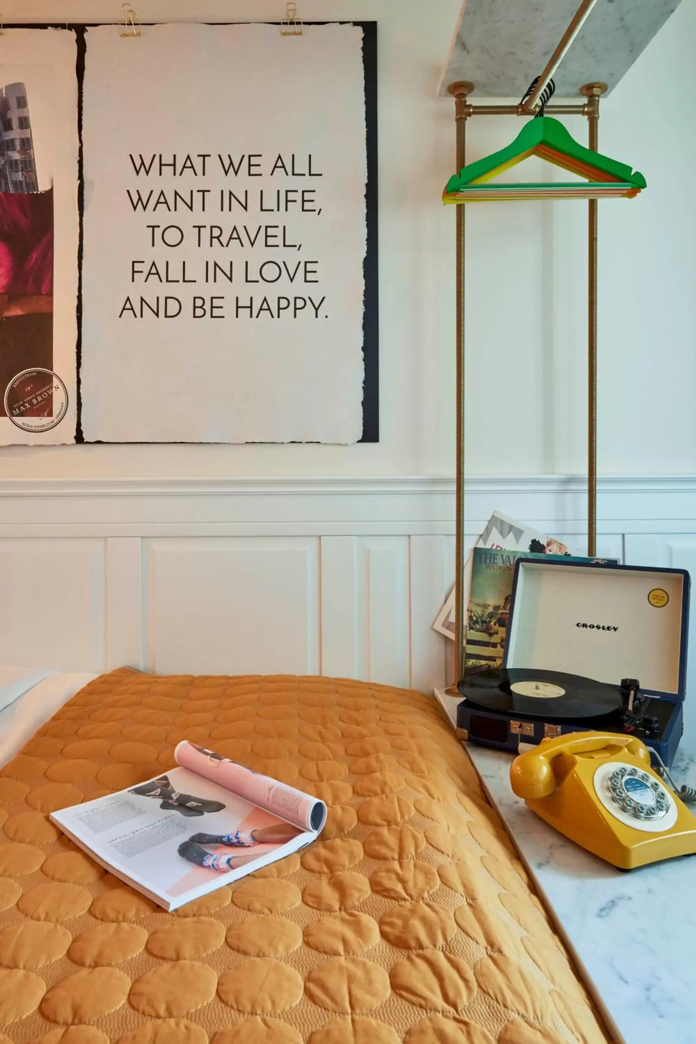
- Where along the depth axis is the turntable lid, counting from the camera? I need it in m.
- 1.87 meters
- How much distance lies between the open magazine located at [194, 826] and the vinyl record located at [539, 694], point to point? I need it in m.
- 0.69 meters
- Tell me the distance from the viewpoint to the vinyl record. I need it in m.
- 1.72 meters
- From the camera, how far is the open magazine located at [194, 826]? I need it in m.
- 1.36 meters
- Guess how far the surface at [45, 413] is from the lens. I need it in m.
- 2.15 meters
- Tell me how far into the scene the green clothes hanger located at [551, 151] sits, measured from the camera. I need it in m.
- 1.79 meters
- Can you tell how far the brass clothing rail is from the camera? I need it in m.
- 2.04 meters
